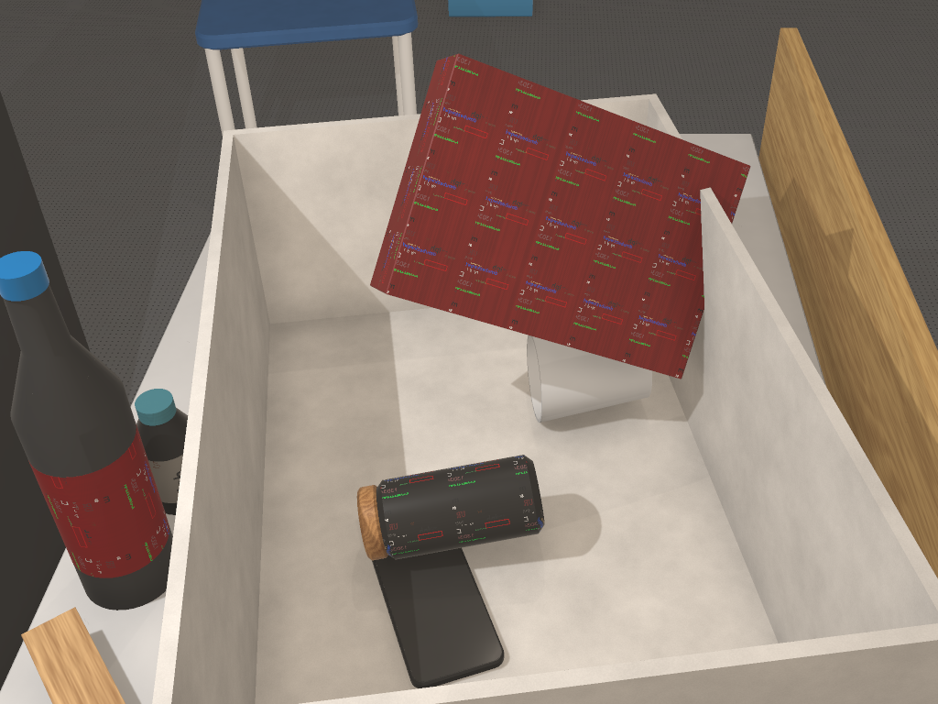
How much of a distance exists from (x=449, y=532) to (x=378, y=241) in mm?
351

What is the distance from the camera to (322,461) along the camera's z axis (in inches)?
36.24

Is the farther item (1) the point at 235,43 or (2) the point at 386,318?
(1) the point at 235,43

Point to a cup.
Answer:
[579, 380]

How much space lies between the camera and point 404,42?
2.08 m

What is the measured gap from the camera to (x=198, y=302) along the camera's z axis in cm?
111.5

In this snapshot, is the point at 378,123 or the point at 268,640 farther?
the point at 378,123

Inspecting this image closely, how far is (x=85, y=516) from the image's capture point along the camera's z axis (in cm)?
73.9

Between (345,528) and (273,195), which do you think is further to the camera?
(273,195)

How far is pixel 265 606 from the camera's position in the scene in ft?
2.63

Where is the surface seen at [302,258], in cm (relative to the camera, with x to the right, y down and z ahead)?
(-16.4, -9.2, 102.9)

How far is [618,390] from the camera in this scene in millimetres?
915

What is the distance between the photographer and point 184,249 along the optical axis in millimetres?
2276

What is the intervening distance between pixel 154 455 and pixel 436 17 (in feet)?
8.64

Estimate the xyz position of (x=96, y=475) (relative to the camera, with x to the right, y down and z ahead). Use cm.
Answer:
(-25.7, 8.5, 71.9)

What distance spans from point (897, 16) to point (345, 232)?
268.3 cm

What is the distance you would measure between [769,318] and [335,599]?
0.39m

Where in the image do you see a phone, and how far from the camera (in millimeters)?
(438, 617), 781 millimeters

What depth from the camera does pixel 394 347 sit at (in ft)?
3.41
